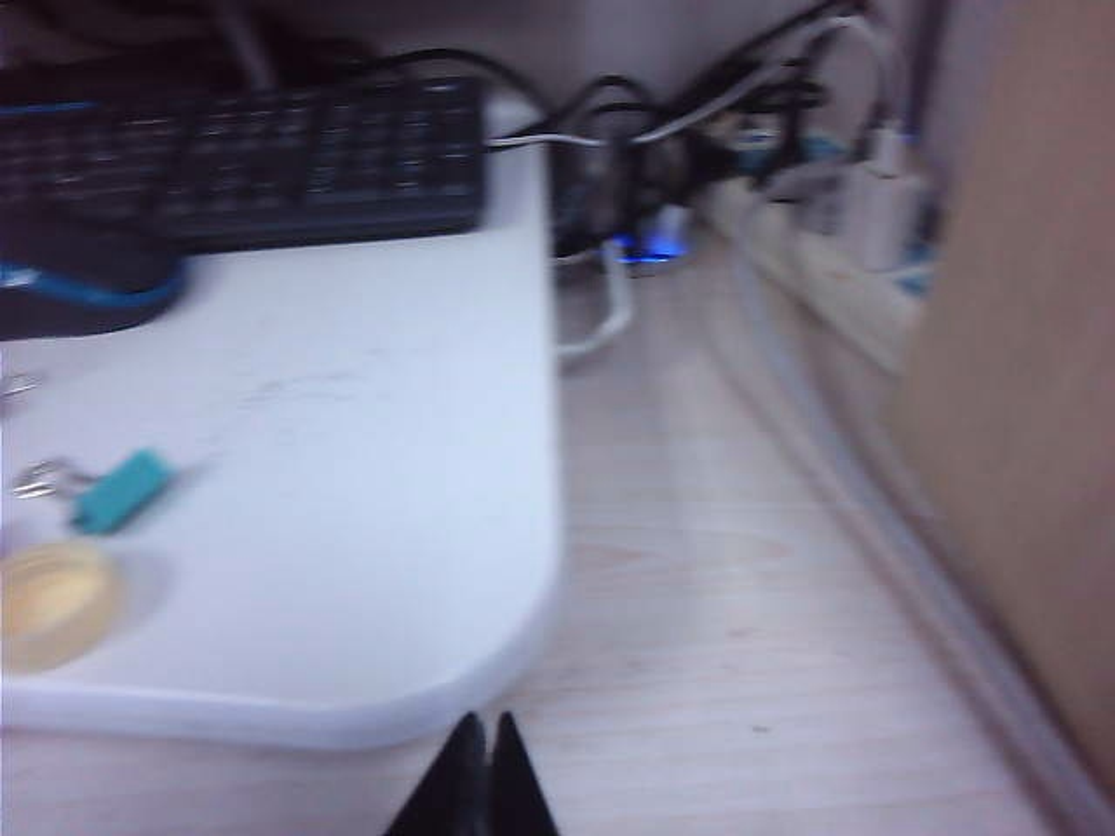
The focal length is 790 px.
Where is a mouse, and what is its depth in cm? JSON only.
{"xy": [79, 277], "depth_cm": 29.4}
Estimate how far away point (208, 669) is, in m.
0.186
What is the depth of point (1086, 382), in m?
0.210
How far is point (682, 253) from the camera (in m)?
0.464
